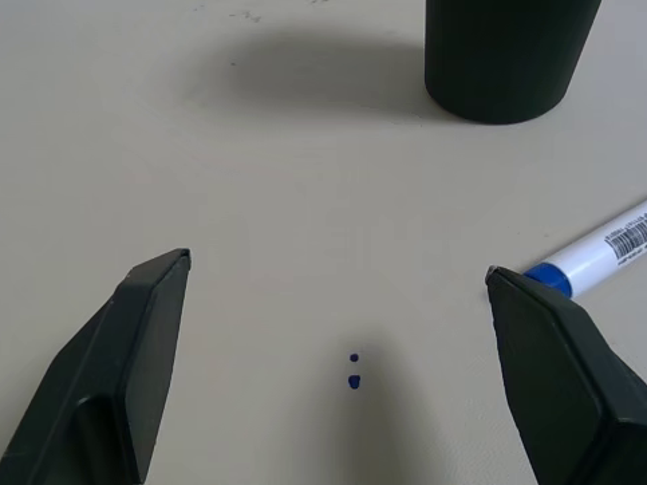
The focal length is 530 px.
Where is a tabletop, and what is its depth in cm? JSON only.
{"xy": [27, 102], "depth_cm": 28.8}
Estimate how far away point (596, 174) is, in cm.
19.3
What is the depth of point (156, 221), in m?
0.21
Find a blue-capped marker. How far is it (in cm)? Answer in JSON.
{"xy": [635, 239], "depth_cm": 16.8}
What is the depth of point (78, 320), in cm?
18.1
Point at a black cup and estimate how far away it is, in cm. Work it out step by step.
Location: (515, 14)
Opposite edges: (426, 25), (591, 25)
Span in the image = 591 - 426 = 165 px
Real span ≈ 6.2 cm
Distance = focal length · real span / span in the image = 530 · 6.2 / 165 = 19.9 cm
